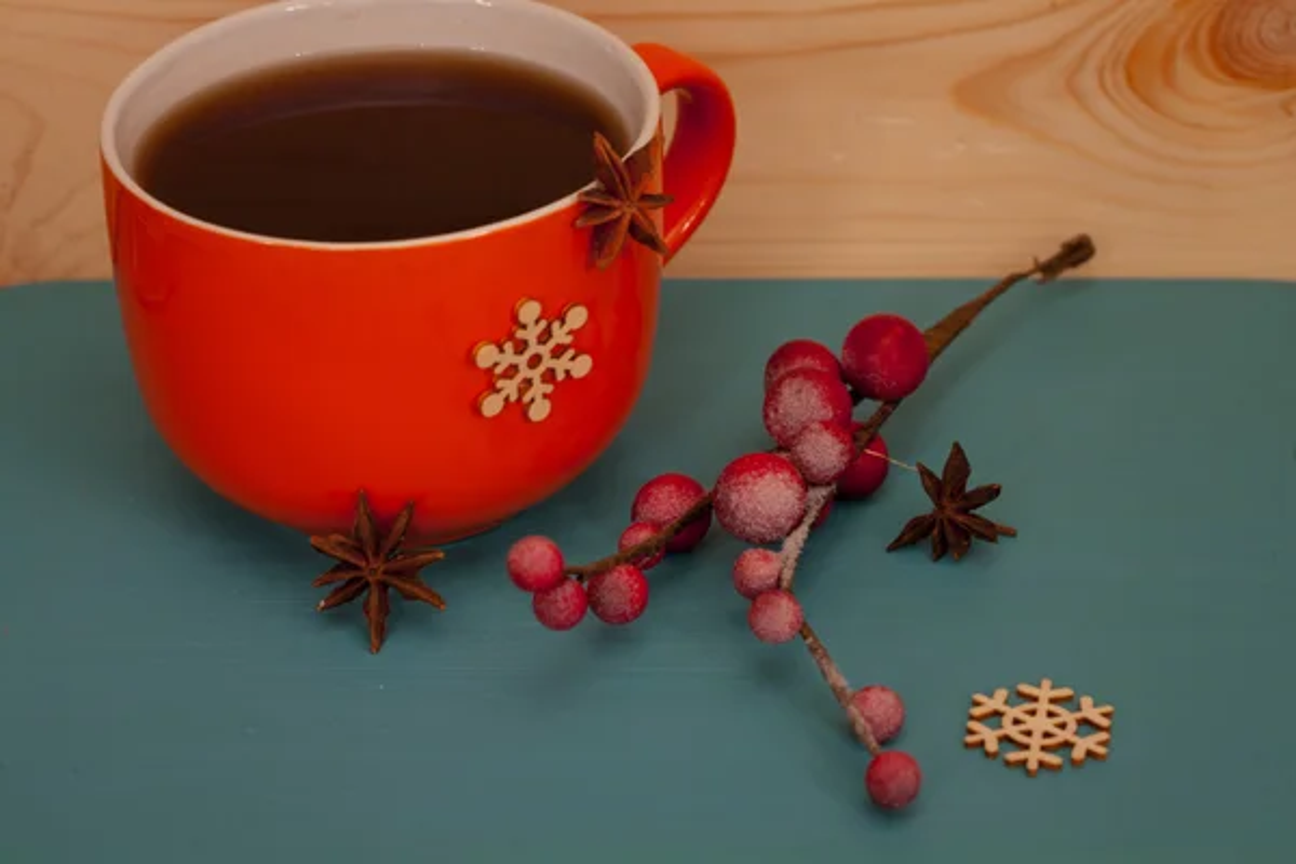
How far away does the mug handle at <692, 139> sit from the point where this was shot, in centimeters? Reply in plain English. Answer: Looking through the camera, the mug handle at <692, 139> is about 49.8 cm away.
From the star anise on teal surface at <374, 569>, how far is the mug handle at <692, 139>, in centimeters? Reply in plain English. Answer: Measured in 3D, the distance from the star anise on teal surface at <374, 569> to the mug handle at <692, 139> is 11.1 cm.
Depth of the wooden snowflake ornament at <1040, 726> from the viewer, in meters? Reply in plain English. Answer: From where the picture was taken, the wooden snowflake ornament at <1040, 726> is about 0.436 m away.
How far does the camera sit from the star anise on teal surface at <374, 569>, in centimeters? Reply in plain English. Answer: In this image, the depth of the star anise on teal surface at <374, 569> is roughly 45.3 cm.
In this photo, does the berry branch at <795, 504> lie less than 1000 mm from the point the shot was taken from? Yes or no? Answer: yes
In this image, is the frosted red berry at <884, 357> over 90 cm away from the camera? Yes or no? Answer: no
